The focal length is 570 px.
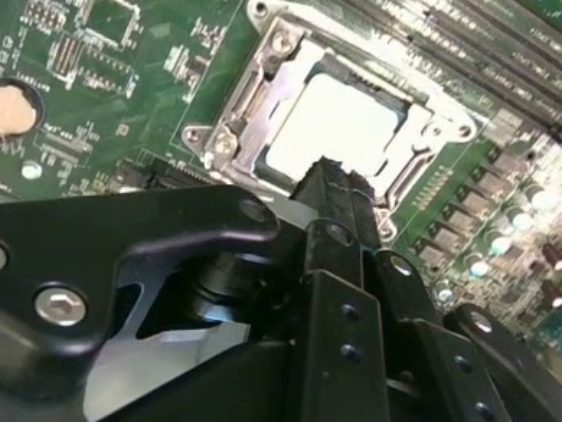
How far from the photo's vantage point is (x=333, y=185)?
0.482ft

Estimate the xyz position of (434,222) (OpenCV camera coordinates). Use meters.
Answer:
(0.068, 0.005, 0.252)

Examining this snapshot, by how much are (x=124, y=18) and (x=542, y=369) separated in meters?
0.178

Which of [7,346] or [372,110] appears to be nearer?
[7,346]

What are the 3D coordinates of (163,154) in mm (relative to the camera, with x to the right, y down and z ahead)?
(-48, -23, 236)

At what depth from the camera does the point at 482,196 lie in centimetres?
24.0

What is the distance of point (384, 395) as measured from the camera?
7.6cm

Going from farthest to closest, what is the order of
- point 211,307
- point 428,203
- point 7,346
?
point 428,203, point 211,307, point 7,346

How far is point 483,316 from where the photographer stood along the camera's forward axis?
119mm

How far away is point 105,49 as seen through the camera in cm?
21.5

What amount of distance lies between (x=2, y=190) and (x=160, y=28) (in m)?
0.100

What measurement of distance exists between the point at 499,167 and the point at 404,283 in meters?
0.137

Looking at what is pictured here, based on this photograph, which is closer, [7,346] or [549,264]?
[7,346]

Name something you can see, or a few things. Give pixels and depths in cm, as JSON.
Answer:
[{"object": "cpu", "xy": [335, 128], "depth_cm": 22.2}]

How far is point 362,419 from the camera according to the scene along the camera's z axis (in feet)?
0.230

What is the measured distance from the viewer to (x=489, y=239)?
9.91 inches

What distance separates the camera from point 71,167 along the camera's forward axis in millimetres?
239

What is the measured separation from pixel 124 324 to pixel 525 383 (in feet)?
0.232
